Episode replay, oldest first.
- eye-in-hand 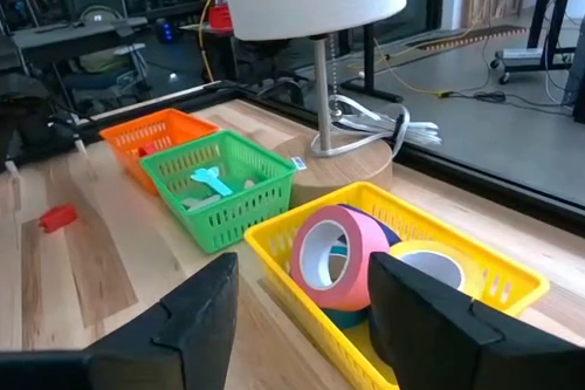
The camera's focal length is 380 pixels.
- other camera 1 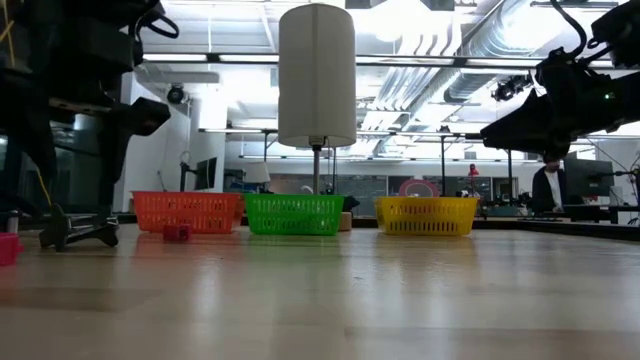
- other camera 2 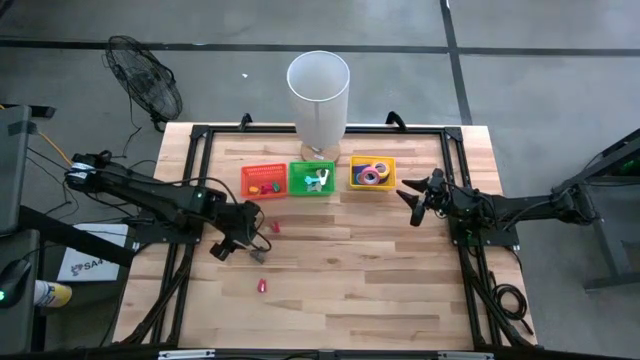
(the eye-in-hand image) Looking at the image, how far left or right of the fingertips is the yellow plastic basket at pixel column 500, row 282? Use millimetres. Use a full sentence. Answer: Centering the tool tip on the yellow plastic basket at pixel column 500, row 282 calls for a sideways translation of 119 millimetres right.
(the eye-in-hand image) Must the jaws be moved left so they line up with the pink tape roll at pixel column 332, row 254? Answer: No.
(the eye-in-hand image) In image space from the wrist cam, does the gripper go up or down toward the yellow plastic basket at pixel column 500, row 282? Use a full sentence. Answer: Seen from the hand camera, aiming at the yellow plastic basket at pixel column 500, row 282 calls for a shift down.
